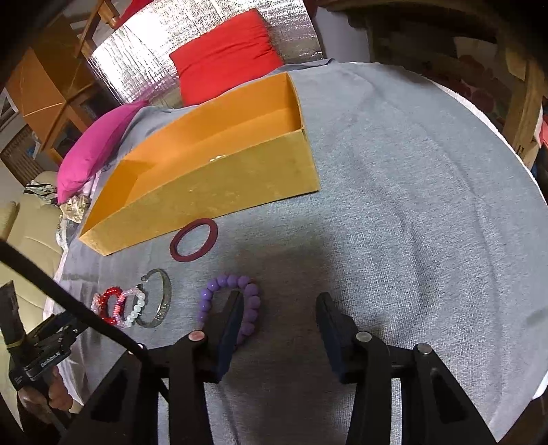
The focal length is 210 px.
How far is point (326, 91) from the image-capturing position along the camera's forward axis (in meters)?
0.28

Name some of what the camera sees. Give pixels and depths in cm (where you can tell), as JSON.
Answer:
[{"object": "purple bead bracelet", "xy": [250, 302]}, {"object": "maroon ring bangle", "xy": [194, 239]}, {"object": "open orange box", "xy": [219, 185], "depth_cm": 16.5}]

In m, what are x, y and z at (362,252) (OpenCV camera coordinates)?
(0.059, 0.008, 0.139)

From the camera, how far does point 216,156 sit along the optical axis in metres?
0.27

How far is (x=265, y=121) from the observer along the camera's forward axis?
0.917 ft

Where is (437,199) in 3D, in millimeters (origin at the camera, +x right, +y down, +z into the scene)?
(133, -35, 136)

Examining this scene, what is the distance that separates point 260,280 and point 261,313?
0.98 inches

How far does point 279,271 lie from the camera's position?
15.2cm

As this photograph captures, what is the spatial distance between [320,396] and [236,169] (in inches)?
6.59

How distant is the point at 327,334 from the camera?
3.51 inches

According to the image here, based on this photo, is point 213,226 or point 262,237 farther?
point 213,226

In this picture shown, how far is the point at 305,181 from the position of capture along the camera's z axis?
166 mm

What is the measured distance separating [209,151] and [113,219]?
174mm

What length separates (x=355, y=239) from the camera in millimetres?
146

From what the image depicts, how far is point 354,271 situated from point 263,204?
10.3cm

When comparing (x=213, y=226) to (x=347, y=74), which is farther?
(x=347, y=74)

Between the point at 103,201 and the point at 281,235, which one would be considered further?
the point at 103,201

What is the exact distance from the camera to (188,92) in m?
0.59
